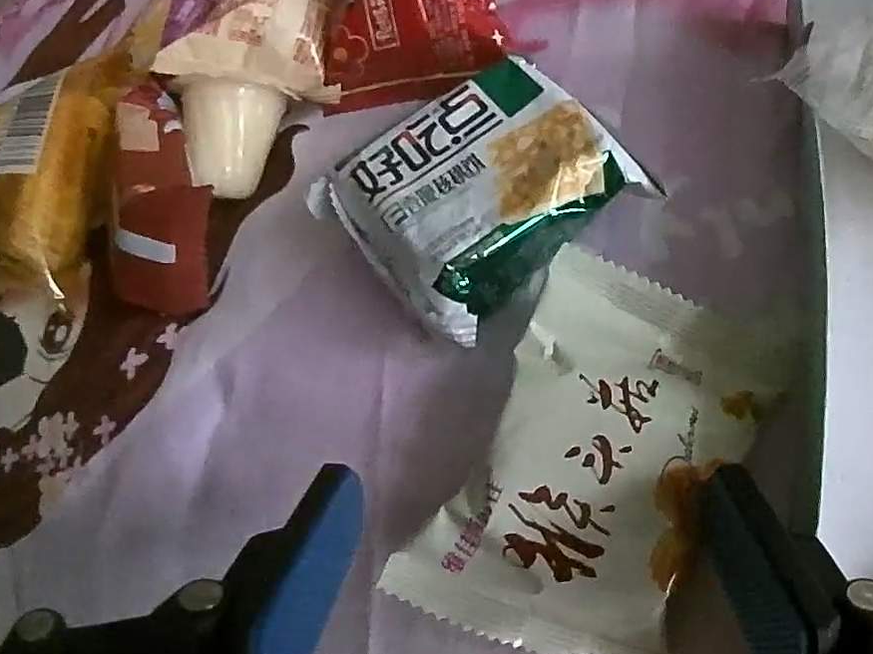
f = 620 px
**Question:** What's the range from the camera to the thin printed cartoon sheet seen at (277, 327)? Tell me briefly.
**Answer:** 6.6 inches from the camera.

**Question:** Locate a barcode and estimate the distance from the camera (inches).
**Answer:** (26, 127), 6.4 inches

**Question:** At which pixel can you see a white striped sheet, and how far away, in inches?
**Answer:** I can't spot any white striped sheet.

